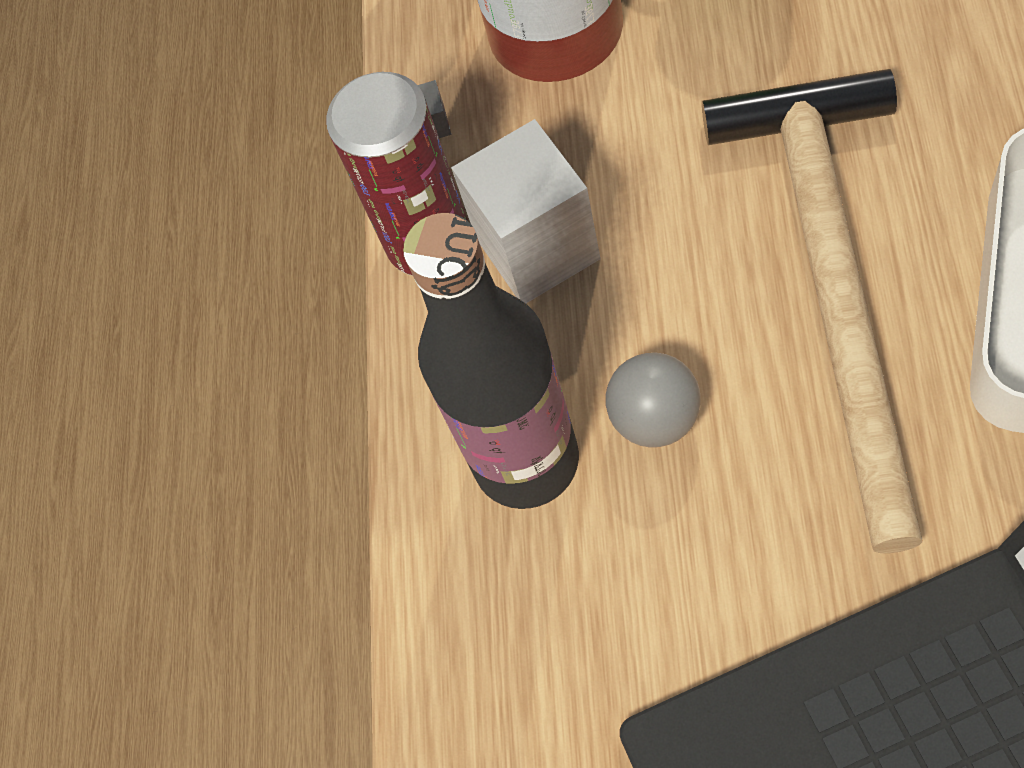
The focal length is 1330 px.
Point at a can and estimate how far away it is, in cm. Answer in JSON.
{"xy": [392, 156], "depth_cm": 68.1}
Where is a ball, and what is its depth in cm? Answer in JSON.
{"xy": [653, 399], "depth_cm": 68.7}
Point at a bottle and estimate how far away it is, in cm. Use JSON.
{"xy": [489, 369], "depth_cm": 58.5}
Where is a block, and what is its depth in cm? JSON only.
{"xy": [528, 211], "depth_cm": 71.4}
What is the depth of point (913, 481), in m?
0.70
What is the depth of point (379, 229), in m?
0.76
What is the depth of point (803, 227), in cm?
75.3
